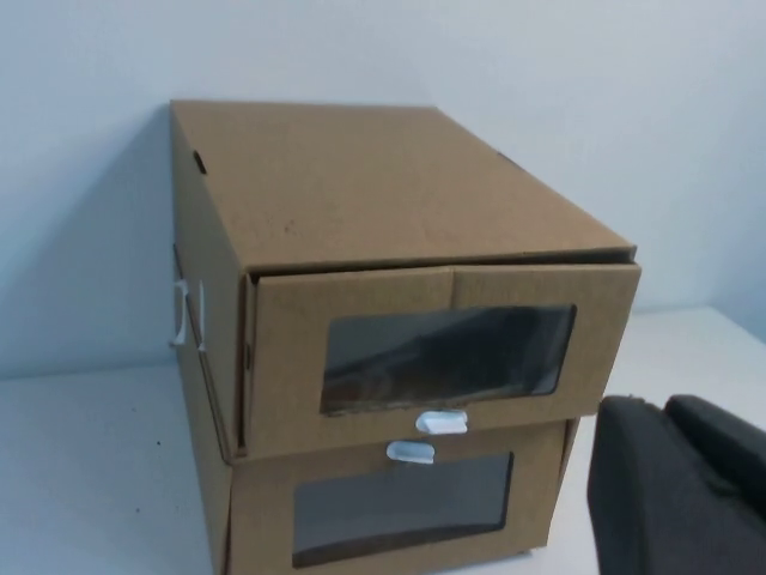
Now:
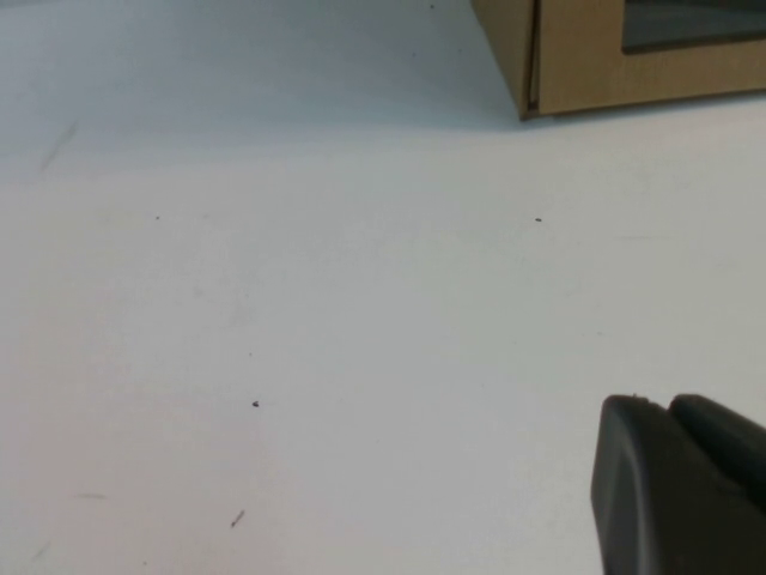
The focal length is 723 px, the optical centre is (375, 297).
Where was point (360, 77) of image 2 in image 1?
[73, 533]
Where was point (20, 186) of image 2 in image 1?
out of view
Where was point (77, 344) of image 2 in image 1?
out of view
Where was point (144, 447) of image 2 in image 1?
out of view
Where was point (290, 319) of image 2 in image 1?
out of view
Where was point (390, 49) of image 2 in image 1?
[105, 494]
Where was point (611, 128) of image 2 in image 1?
out of view
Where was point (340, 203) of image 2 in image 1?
out of view
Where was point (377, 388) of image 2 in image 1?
out of view
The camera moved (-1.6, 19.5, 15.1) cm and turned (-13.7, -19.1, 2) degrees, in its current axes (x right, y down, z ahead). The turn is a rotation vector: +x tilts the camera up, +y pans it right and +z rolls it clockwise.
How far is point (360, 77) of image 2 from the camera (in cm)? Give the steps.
Match in image 1: (73, 533)
Lens distortion: small
Without the rotation = (73, 533) rotated by (13.7, 19.1, -2) degrees = (342, 346)
Disparity in y = 346 - 77 = 269 px
Pixels from centre = 346 - 297 = 49 px
Depth = (focal length × move down - pixels from centre × move ahead) / disparity = (723 × 19.5 - 49 × 15.1) / 269 = (14098.5 - 739.9) / 269 = 13358.6 / 269 = 49.7 cm
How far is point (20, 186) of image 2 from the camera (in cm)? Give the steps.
Match in image 1: out of view, so can't triangulate
Depth ≈ 43.3 cm
